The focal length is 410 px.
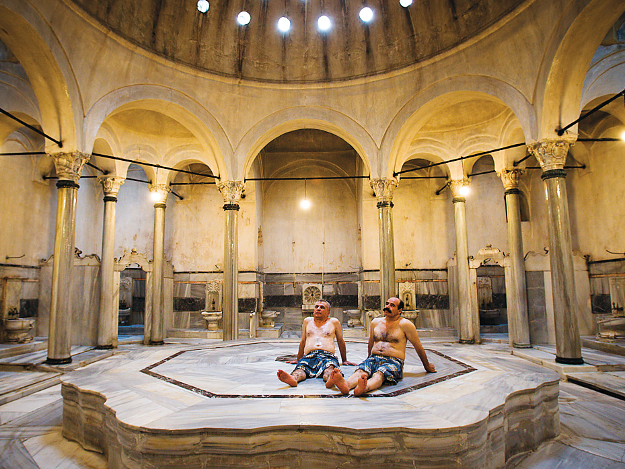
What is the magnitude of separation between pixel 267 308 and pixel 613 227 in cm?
1067

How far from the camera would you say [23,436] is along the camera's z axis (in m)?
4.90

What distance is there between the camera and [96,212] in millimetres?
14358

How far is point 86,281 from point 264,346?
5448mm

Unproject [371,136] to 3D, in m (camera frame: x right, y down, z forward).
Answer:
(1.60, -2.69, 11.34)

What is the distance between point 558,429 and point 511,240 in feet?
21.3

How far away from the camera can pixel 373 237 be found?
14.5 m

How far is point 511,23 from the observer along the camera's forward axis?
8957mm

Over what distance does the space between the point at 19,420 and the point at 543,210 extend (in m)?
14.4

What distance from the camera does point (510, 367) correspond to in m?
6.17

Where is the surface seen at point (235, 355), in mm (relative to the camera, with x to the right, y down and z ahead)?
(-1405, 2185, 7341)

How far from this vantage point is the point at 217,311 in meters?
13.2

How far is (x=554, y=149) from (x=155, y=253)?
1022cm

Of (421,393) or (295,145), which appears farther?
(295,145)

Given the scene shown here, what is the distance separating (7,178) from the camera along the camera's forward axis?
10646mm

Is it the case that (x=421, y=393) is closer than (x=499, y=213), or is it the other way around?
(x=421, y=393)

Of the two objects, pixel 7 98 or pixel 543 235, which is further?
pixel 543 235

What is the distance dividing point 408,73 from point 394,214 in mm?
5272

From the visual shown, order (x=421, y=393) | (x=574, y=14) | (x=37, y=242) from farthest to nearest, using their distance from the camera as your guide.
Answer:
1. (x=37, y=242)
2. (x=574, y=14)
3. (x=421, y=393)

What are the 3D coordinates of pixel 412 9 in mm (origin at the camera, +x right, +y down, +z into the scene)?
(2505, -5694, 10527)

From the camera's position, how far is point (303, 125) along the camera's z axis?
1180cm

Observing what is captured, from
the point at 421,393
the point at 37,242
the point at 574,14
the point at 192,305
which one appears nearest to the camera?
the point at 421,393

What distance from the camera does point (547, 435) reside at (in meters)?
4.94
